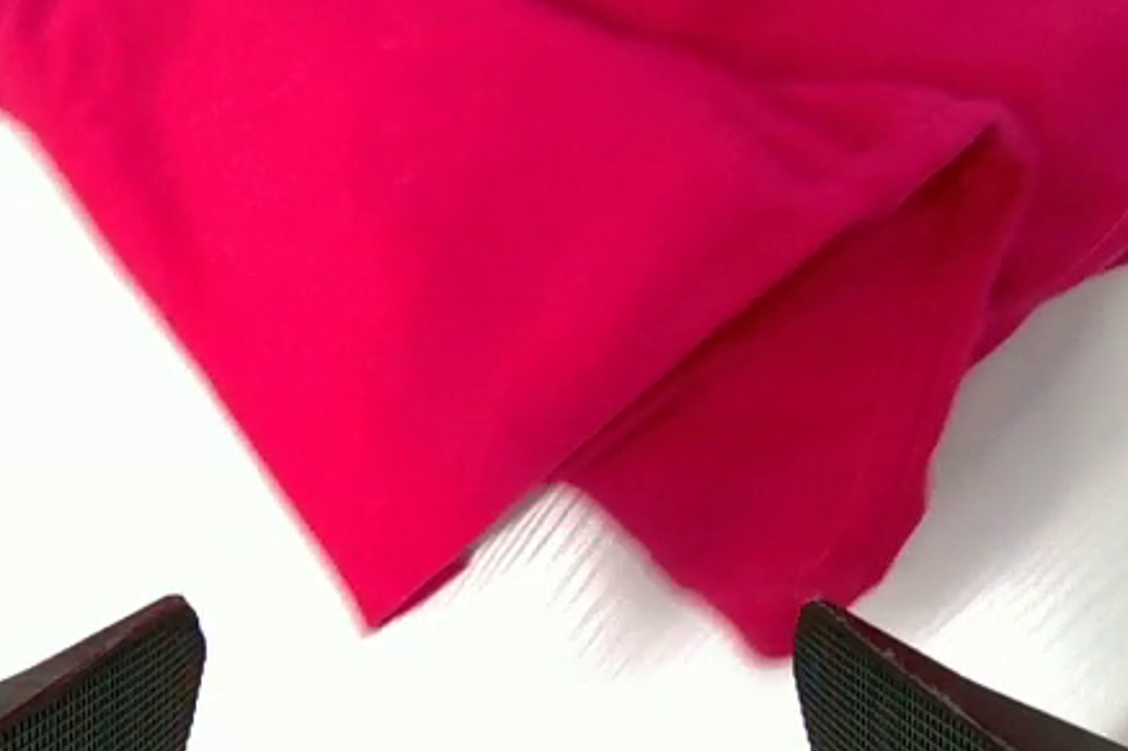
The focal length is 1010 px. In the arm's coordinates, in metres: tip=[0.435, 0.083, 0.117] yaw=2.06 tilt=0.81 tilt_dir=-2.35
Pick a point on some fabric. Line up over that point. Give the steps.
Fabric: pixel (651, 194)
Spot straight below the gripper: (621, 533)
Offset right in the picture ~ 0.013 m
Offset up in the picture ~ 0.073 m
Picture right, in the arm's axes = (cos(yaw), sin(yaw)) = (cos(2.06), sin(2.06)) = (-0.470, 0.883)
Picture up, in the arm's axes = (-sin(yaw), cos(yaw)) = (-0.883, -0.470)
Move = offset right * picture right + offset up * picture up = 0.013 * (-0.470, 0.883) + 0.073 * (-0.883, -0.470) = (-0.071, -0.023) m
Target = tip + move = (0.435, 0.083) + (-0.071, -0.023) = (0.364, 0.060) m
Distance to move = sqrt((-0.071)**2 + (-0.023)**2) = 0.075 m
Already lined up (within 0.02 m)? 0.075 >= 0.02, so no
